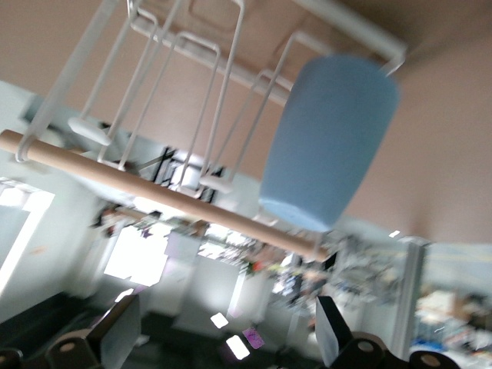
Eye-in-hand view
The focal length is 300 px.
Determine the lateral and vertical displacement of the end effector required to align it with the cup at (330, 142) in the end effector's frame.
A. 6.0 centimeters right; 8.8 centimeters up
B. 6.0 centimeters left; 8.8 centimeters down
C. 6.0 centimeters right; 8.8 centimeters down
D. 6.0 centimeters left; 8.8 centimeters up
A
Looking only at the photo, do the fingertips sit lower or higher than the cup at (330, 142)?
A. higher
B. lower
B
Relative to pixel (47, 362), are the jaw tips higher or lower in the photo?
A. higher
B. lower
A
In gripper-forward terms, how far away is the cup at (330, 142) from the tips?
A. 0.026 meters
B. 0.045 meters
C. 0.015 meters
A
